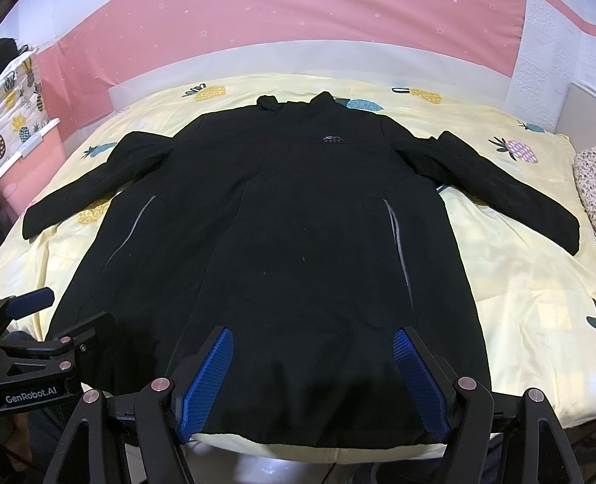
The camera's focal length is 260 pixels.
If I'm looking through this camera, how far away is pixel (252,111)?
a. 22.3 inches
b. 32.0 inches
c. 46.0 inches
a
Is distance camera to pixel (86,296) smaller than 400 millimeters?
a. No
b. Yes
b
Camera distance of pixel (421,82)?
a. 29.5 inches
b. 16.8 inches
a
